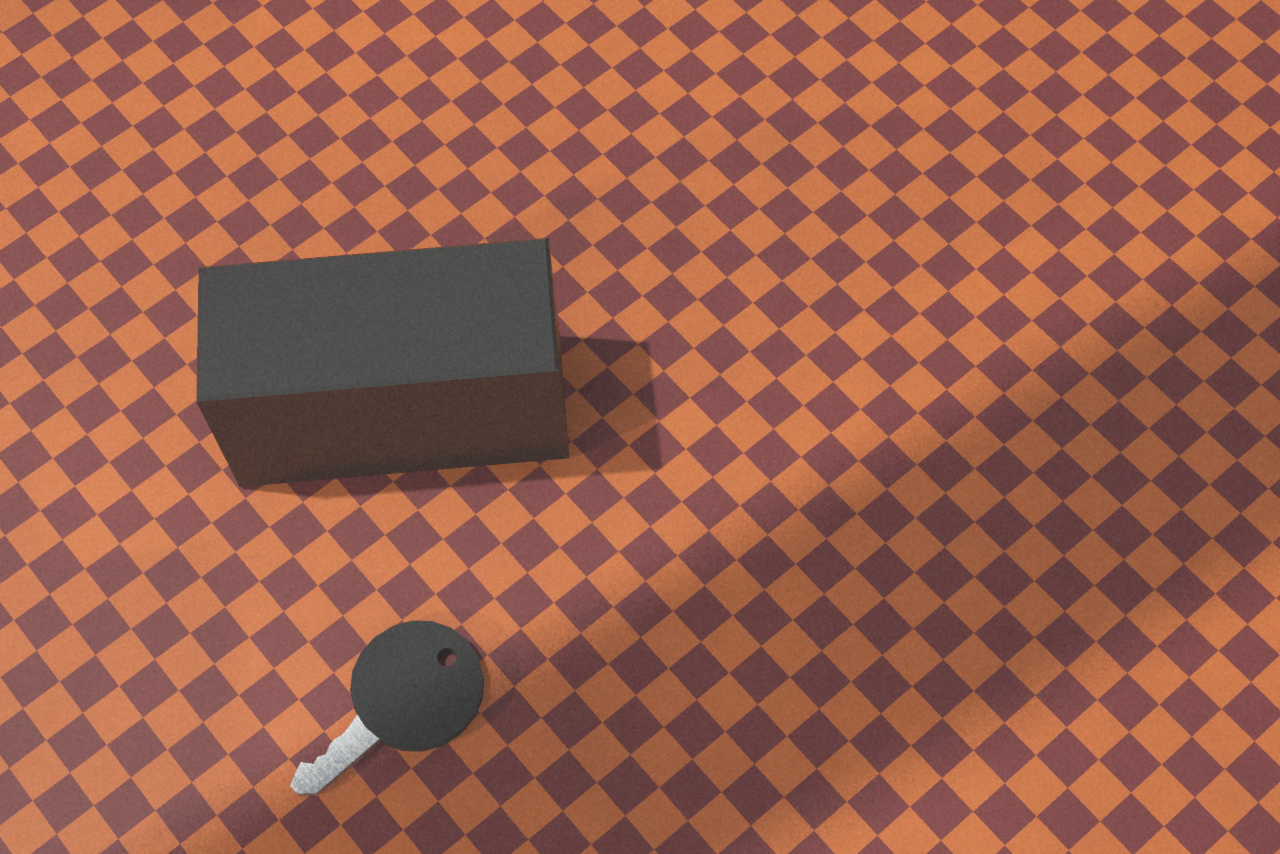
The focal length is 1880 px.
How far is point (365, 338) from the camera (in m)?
0.375
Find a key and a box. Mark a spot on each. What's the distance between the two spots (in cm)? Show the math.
Key: at (402, 699), depth ≈ 38.3 cm
Box: at (382, 362), depth ≈ 37.2 cm
Gap across the image ≈ 6.8 cm
Depth gap = 38.3 - 37.2 = 1.1 cm
Total distance = sqrt(gap across the image^2 + depth gap^2) = sqrt(6.8^2 + 1.1^2) = 6.9 cm
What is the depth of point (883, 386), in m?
0.416
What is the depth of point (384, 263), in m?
0.382
